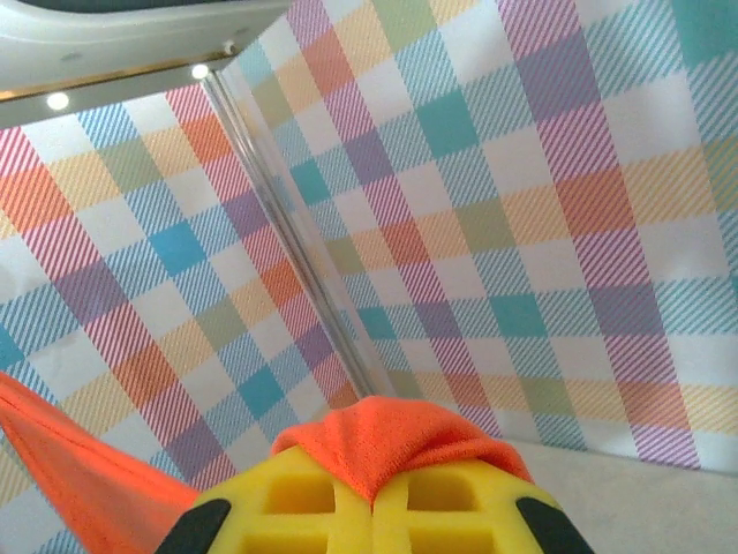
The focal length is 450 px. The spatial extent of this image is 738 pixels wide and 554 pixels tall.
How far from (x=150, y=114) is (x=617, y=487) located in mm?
1078

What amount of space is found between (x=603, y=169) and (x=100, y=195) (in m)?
0.81

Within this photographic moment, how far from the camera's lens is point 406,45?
0.68 m

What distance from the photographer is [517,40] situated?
1.930ft

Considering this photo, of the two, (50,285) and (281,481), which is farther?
(50,285)

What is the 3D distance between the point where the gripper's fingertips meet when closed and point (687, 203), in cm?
63.0

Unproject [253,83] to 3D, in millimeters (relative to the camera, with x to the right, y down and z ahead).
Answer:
(-224, -395, 914)

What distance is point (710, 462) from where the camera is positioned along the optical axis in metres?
0.70

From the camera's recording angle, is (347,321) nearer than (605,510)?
No

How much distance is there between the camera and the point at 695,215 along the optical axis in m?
0.56

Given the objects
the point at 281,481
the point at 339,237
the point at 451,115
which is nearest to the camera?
the point at 281,481

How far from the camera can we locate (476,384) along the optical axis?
3.085 ft

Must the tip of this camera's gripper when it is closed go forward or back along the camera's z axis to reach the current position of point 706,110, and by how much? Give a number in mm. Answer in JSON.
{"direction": "forward", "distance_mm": 414}

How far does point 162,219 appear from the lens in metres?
0.86

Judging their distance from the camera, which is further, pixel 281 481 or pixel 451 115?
pixel 451 115

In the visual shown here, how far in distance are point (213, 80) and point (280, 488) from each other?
1029 mm

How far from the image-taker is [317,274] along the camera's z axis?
3.549ft

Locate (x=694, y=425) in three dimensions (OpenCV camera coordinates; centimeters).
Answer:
(51.1, 22.6, 69.2)

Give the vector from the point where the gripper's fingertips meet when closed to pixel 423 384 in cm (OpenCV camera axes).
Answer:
(13.7, 21.1, 95.6)

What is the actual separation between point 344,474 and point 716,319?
71.6cm

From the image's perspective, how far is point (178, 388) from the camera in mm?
847

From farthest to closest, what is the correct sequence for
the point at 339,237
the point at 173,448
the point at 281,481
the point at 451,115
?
the point at 339,237 > the point at 173,448 > the point at 451,115 > the point at 281,481

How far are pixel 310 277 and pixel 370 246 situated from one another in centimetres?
21.1

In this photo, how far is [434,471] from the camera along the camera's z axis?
0.232 ft

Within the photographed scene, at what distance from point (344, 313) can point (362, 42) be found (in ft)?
1.97

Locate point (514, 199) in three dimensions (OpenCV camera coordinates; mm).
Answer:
(233, -122, 695)

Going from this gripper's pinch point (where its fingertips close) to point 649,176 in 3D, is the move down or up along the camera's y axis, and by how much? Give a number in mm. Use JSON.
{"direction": "up", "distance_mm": 165}
